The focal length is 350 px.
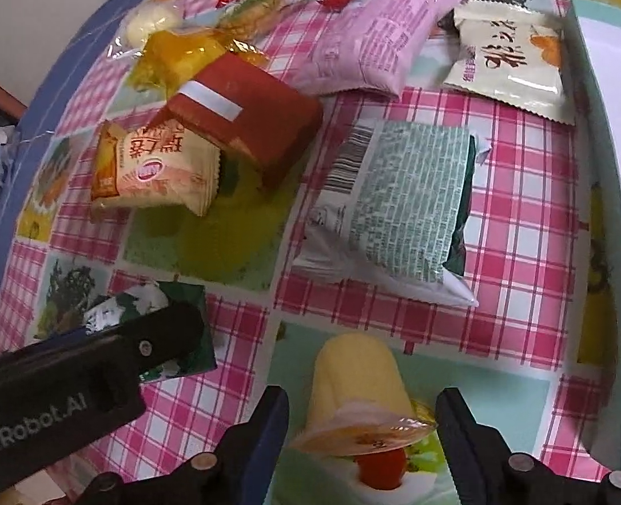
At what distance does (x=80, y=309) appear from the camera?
0.675ft

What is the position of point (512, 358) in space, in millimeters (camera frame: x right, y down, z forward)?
(74, 38, 109)

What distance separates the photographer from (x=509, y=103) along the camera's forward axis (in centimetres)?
13.9

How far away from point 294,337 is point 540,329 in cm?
9.9

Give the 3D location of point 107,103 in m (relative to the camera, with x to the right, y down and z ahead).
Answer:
(-0.202, -0.151, 0.282)

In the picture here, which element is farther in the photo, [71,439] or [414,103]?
[414,103]

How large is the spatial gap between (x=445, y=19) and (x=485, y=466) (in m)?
0.23

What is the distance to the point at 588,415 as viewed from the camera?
90mm

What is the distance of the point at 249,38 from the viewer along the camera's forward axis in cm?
21.6

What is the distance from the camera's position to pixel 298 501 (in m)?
0.12

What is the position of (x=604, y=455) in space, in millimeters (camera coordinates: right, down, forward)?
(97, 65, 71)

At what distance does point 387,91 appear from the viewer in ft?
0.46

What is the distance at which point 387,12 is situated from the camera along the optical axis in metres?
0.14

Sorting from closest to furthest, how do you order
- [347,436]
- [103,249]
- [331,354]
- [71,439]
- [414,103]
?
[71,439] → [347,436] → [331,354] → [414,103] → [103,249]

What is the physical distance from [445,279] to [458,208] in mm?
24

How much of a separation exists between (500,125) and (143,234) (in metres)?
0.20

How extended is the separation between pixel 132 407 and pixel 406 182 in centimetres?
10.5

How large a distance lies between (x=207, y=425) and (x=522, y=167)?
0.18 metres

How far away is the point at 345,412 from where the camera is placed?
0.09 metres

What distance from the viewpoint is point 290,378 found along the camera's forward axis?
0.14 m

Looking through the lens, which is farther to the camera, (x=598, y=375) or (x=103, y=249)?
(x=103, y=249)

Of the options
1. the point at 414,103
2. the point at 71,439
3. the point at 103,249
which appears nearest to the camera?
the point at 71,439
